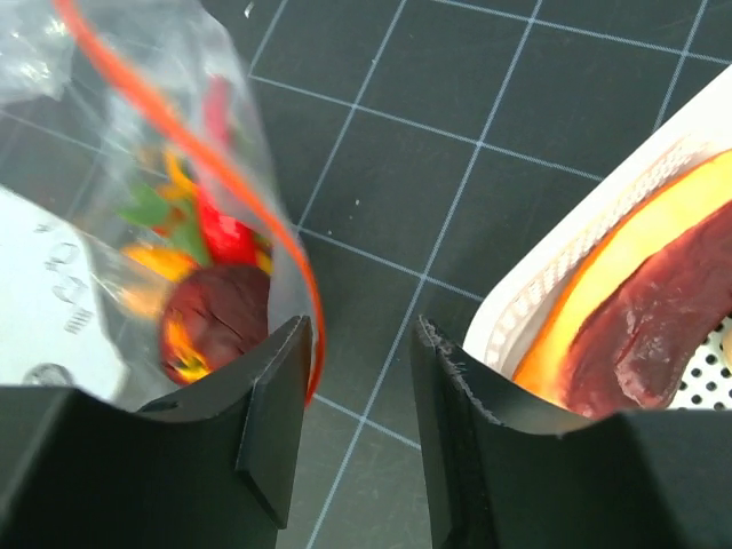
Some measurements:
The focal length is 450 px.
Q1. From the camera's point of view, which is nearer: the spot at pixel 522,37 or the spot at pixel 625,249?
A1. spot at pixel 625,249

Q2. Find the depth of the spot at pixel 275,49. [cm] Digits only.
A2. 38.1

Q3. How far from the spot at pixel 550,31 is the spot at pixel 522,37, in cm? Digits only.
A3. 2.1

